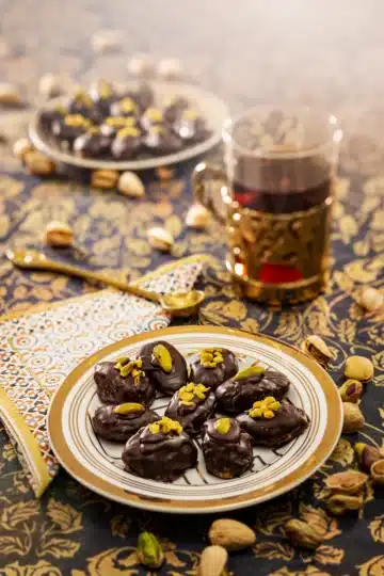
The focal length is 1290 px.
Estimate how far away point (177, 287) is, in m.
0.81
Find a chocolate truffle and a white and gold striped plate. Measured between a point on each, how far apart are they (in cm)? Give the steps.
Chocolate truffle: at (250, 388), depth ≈ 66.0 cm
White and gold striped plate: at (197, 480), depth ≈ 62.9 cm
Gap across the image ≈ 5.0 cm
Depth gap = 66.0 - 62.9 = 3.1 cm
Straight-line distance = sqrt(gap across the image^2 + depth gap^2) = sqrt(5.0^2 + 3.1^2) = 5.9 cm
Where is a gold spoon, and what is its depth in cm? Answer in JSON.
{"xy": [165, 300], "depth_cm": 78.4}
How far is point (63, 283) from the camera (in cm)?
83.7
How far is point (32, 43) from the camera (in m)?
1.29
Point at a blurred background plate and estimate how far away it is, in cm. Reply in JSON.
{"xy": [161, 92], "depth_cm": 106.5}
